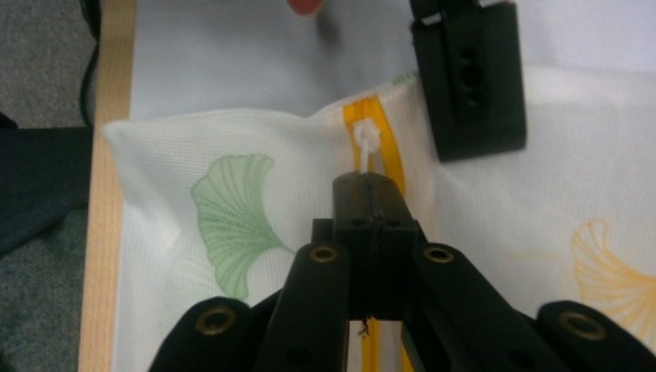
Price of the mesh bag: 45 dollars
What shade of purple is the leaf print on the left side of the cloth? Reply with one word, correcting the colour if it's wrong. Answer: Green
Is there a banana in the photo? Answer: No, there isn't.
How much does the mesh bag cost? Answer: The mesh bag costs 45 dollars.
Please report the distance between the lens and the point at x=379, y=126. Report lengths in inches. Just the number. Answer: 5.3
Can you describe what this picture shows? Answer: A black gripper is at a white zip pull on a white mesh fabric item with leaf prints and a yellow-edged zipper, lying on a light surface.
